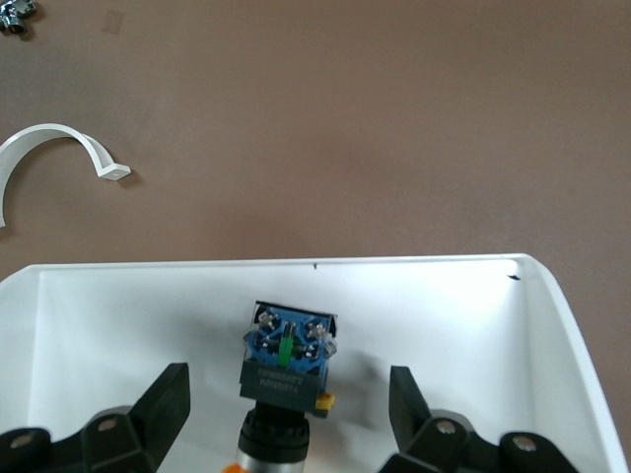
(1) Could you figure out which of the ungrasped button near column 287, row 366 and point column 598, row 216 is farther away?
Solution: point column 598, row 216
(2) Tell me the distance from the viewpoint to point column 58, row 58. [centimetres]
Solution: 47.1 centimetres
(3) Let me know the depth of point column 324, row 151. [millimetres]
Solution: 409 millimetres
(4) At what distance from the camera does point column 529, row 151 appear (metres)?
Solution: 0.379 metres
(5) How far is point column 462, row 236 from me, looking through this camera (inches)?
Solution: 15.0 inches
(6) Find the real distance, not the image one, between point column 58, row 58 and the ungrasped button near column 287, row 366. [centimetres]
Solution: 52.1 centimetres
